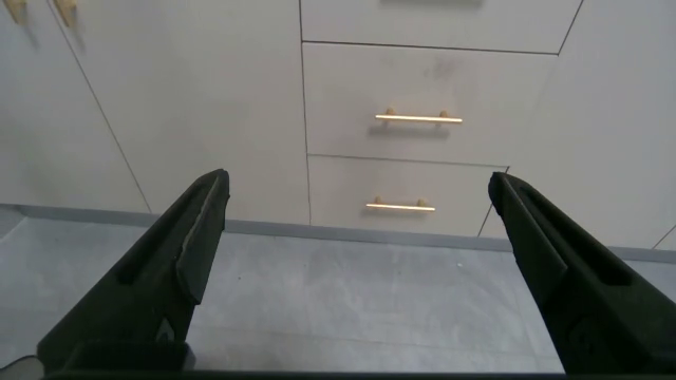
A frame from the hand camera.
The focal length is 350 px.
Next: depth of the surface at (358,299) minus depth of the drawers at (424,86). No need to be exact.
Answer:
23 cm.
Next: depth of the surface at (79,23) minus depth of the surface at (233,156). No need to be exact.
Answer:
-16 cm.
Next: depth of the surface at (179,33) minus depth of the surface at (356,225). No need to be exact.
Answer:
-28 cm.
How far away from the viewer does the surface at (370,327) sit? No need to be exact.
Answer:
78 cm.
